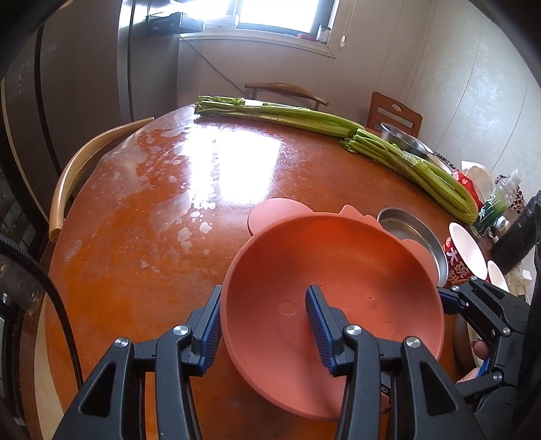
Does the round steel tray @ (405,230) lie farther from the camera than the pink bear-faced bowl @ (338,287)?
Yep.

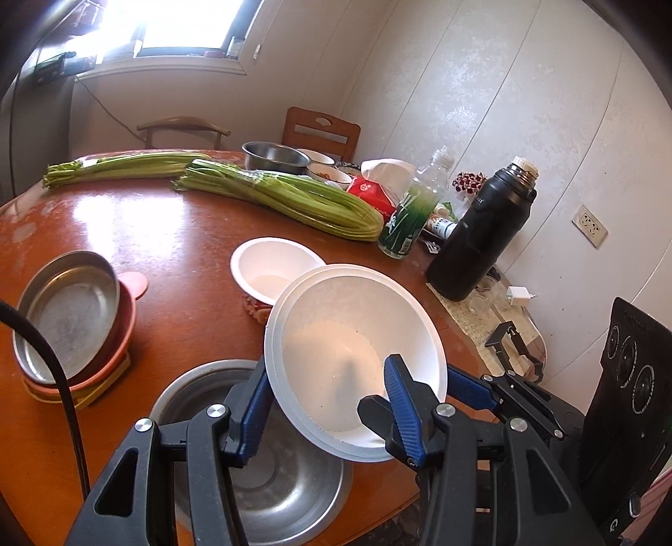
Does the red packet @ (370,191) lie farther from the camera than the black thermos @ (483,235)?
Yep.

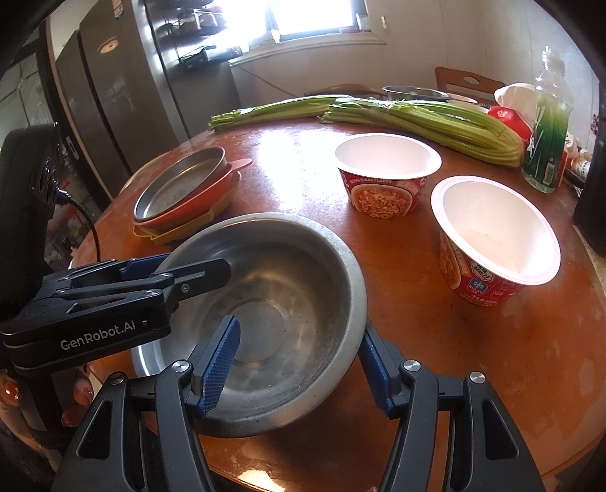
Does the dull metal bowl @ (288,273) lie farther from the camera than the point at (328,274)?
Yep.

